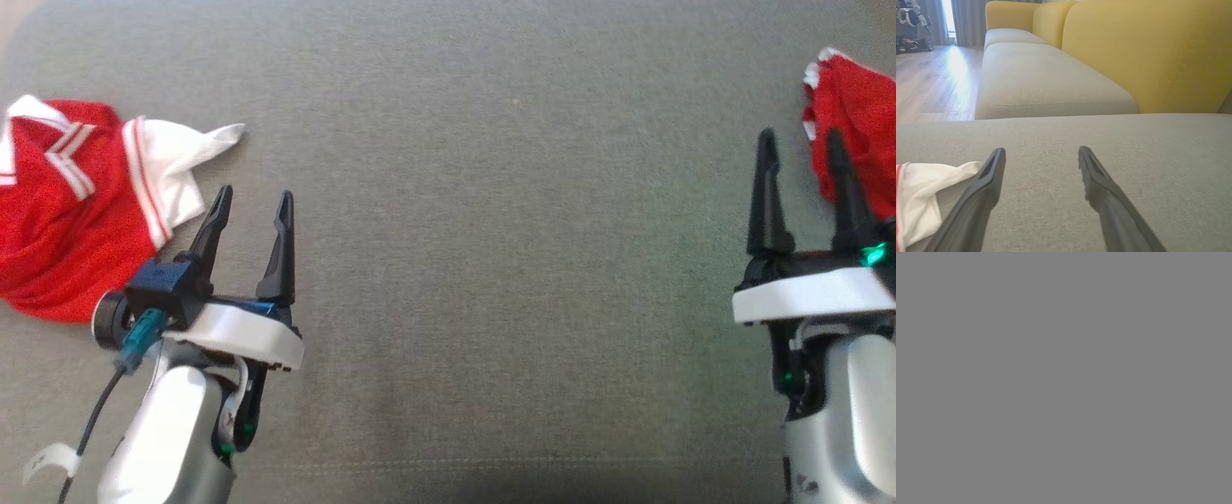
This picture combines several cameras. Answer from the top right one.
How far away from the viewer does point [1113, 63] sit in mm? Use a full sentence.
Point [1113, 63] is at a depth of 890 mm.

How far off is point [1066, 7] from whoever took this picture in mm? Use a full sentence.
Looking through the camera, point [1066, 7] is about 1524 mm away.

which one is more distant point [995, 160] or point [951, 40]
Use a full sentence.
From the camera's viewpoint, the farther of point [995, 160] and point [951, 40] is point [951, 40].

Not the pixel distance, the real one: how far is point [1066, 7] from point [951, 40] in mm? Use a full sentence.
Point [1066, 7] and point [951, 40] sit about 2530 mm from each other.

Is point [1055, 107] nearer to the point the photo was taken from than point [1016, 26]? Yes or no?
yes

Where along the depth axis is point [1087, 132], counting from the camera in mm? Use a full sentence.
In this image, the depth of point [1087, 132] is roughly 361 mm.

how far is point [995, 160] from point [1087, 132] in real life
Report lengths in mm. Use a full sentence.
Taking depth into account, point [1087, 132] and point [995, 160] are 286 mm apart.

